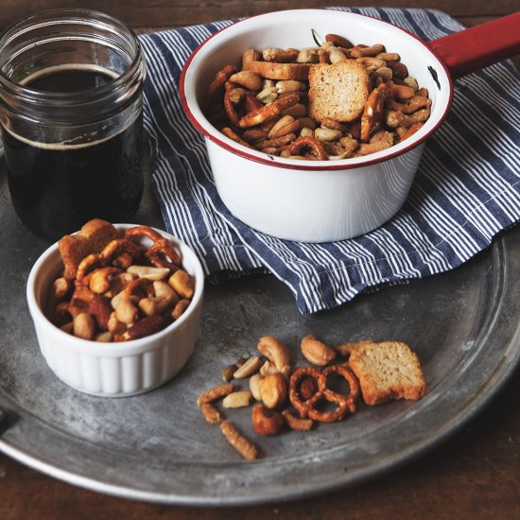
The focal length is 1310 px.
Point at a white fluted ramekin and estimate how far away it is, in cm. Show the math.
Pixel: (113, 356)
Endpoints: (36, 330), (193, 347)
Apparent span = √((193 - 36)² + (347 - 330)²) = 158 px
True span ≈ 7.9 cm
Distance = focal length × true span / apparent span = 1310 × 7.9 / 158 = 65.5 cm
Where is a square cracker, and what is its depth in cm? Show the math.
Pixel: (387, 372)
Endpoints: (350, 355), (425, 389)
Apparent span = √((425 - 350)² + (389 - 355)²) = 82 px
True span ≈ 4.3 cm
Distance = focal length × true span / apparent span = 1310 × 4.3 / 82 = 68.7 cm
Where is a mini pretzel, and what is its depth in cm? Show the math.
Pixel: (323, 393)
Endpoints: (289, 391), (358, 395)
Apparent span = √((358 - 289)² + (395 - 391)²) = 69 px
True span ≈ 3.5 cm
Distance = focal length × true span / apparent span = 1310 × 3.5 / 69 = 66.4 cm
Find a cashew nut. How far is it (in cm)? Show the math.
Pixel: (274, 351)
Endpoints: (261, 338), (287, 364)
Apparent span = √((287 - 261)² + (364 - 338)²) = 37 px
True span ≈ 2.0 cm
Distance = focal length × true span / apparent span = 1310 × 2.0 / 37 = 70.8 cm
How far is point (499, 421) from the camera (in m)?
0.686
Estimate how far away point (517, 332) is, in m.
0.707
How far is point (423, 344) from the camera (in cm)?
70.7
